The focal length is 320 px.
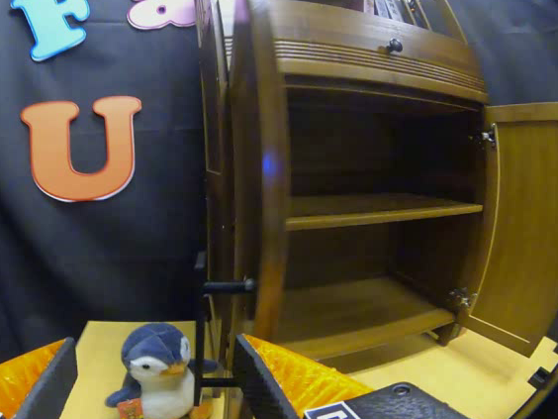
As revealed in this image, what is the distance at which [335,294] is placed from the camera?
767mm

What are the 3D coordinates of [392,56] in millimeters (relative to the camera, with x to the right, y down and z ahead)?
(204, -260, 432)

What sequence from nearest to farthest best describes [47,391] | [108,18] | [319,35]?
1. [47,391]
2. [319,35]
3. [108,18]

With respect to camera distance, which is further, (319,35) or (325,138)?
(325,138)

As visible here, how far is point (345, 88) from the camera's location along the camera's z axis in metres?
0.423

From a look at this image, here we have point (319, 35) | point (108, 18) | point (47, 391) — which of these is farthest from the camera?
point (108, 18)

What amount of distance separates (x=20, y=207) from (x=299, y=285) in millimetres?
751

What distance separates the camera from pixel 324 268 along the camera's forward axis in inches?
31.88

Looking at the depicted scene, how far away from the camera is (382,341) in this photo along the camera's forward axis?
1.819 ft

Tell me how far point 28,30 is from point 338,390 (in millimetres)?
1003

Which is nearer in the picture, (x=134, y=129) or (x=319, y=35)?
(x=319, y=35)

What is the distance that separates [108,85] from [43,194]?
0.361 m

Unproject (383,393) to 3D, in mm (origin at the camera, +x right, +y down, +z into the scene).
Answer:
(42, 67, 86)

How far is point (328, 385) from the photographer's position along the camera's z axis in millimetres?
101

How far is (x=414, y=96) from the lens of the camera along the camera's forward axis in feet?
1.503

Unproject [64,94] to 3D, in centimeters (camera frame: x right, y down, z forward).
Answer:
(-50.9, -33.8, 60.7)

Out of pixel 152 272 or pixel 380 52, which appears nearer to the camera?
pixel 380 52

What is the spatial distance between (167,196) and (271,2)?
554 mm

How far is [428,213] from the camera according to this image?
497 millimetres

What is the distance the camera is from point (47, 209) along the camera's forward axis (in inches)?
24.59

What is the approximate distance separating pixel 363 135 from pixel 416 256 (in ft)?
1.232

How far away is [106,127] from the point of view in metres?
0.660

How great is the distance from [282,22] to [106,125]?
0.523 meters
